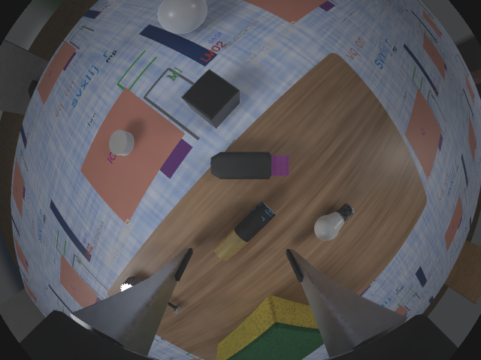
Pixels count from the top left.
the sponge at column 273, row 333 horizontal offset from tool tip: Right: 1.0 in
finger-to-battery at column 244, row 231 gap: 0.9 in
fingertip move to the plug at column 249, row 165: Right: 0.2 in; up: 2.6 in; back: 0.3 in
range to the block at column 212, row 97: 3.6 in
